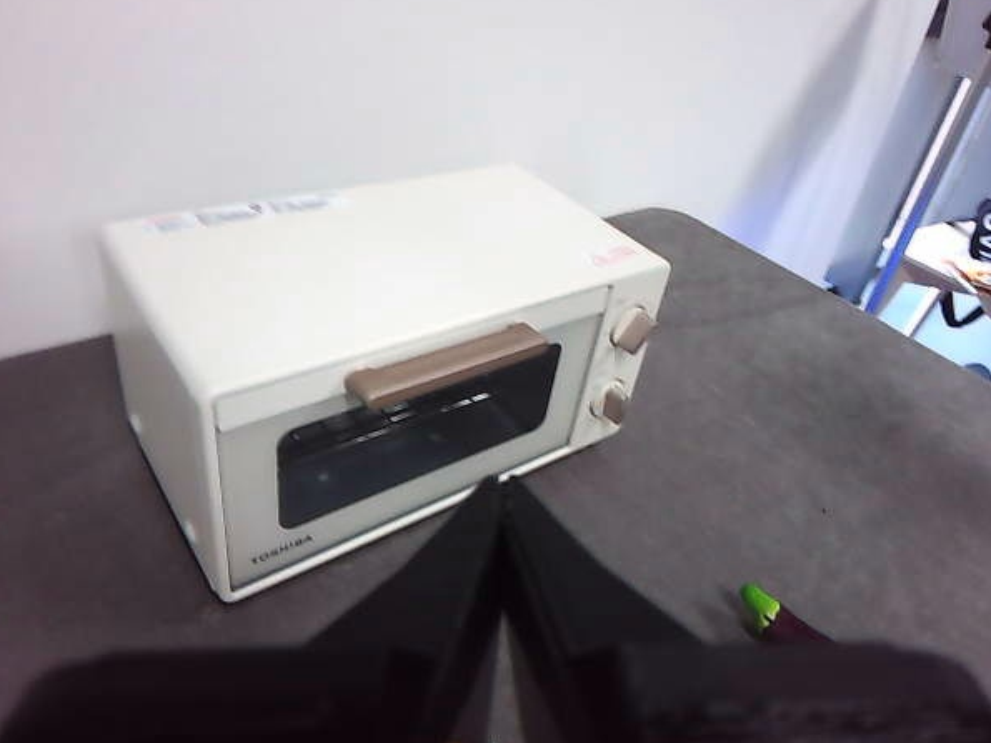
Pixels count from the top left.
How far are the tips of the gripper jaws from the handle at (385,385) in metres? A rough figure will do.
Approximately 0.32 metres.
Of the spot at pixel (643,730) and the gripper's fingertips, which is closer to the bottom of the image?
The spot at pixel (643,730).
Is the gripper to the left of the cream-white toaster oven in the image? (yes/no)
no
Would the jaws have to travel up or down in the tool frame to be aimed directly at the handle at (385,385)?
Down.
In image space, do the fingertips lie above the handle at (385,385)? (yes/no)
No.
